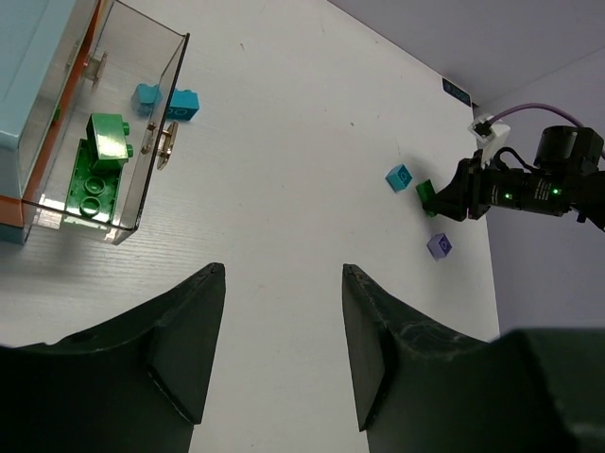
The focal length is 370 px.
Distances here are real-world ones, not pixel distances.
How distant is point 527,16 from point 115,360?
83.6 cm

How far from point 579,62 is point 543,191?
0.446 meters

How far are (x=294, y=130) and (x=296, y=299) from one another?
9.25 inches

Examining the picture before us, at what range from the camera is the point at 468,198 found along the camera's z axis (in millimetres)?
578

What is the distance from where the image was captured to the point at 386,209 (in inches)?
23.75

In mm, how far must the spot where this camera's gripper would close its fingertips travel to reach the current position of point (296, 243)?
337

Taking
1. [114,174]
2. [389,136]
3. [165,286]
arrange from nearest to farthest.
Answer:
[114,174] → [165,286] → [389,136]

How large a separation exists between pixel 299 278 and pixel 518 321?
55.2cm

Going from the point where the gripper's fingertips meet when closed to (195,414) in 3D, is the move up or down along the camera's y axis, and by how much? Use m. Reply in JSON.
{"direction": "down", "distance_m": 0.037}

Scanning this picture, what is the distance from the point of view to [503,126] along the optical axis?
533 mm

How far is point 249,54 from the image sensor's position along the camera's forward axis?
50.4 cm

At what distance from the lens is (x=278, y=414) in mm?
423

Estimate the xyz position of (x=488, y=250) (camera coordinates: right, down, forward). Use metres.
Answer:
(0.402, 0.043, 0.768)

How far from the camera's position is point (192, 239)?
1.333 ft

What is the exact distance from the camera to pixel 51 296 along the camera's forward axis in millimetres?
322

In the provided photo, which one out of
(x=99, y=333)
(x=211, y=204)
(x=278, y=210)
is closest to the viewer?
(x=99, y=333)

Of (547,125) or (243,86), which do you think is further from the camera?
(547,125)

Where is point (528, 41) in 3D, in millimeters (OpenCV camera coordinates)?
(448, -363, 703)

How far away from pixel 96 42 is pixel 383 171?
0.438 meters

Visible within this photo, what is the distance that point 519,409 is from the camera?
3.5 centimetres

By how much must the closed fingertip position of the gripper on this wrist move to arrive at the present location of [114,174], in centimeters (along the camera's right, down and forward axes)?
(-13.0, -5.9, 12.7)

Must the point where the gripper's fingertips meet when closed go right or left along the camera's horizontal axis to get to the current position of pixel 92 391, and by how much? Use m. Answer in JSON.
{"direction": "left", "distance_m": 0.025}

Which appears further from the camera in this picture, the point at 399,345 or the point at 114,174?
the point at 114,174

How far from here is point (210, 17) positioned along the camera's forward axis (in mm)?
479

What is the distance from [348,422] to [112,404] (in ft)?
1.575

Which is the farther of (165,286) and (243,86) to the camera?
(243,86)

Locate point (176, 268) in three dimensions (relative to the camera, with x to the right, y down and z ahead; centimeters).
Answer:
(-12.5, 4.0, 39.0)
